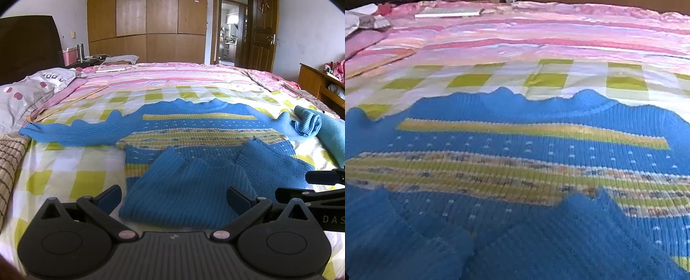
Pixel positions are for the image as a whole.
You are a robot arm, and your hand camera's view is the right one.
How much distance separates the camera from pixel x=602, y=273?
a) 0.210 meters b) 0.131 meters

a) 0.210 meters

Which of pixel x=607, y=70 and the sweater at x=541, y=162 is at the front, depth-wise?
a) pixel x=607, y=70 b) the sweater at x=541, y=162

b) the sweater at x=541, y=162

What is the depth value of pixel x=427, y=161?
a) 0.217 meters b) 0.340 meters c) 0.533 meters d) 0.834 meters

b) 0.340 meters

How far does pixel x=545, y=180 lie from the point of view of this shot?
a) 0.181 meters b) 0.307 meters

b) 0.307 meters

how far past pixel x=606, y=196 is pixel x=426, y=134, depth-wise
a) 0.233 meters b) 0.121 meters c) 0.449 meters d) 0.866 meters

b) 0.121 meters

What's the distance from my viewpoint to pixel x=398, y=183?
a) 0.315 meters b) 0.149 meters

a) 0.315 meters

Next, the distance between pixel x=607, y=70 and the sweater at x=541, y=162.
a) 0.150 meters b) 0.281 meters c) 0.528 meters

b) 0.281 meters

